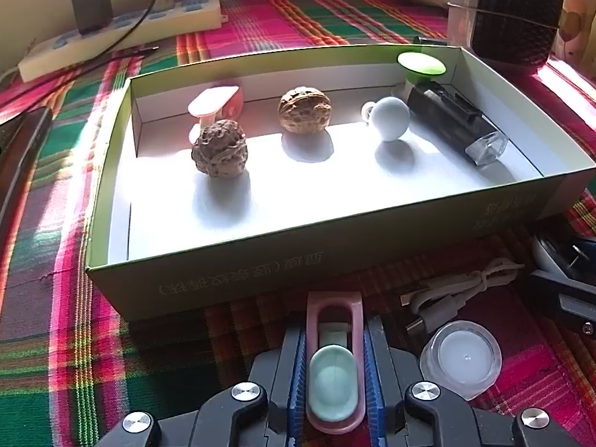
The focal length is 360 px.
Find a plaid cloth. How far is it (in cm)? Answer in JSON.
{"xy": [43, 359], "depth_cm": 10.6}
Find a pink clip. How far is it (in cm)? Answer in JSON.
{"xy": [334, 363], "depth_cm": 9.8}
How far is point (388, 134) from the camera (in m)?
0.20
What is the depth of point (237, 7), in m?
0.40
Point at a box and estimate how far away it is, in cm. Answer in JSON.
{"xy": [333, 243], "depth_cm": 12.3}
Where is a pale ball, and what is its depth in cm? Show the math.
Pixel: (390, 117)
Endpoints: (375, 101), (403, 134)
Size in pixels = sqrt((403 - 375)^2 + (134 - 101)^2) = 43 px
Actual size: about 2.4 cm
Distance from the camera = focal length * actual size / size in pixels = 360 * 2.4 / 43 = 20.1 cm
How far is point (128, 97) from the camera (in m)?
0.17
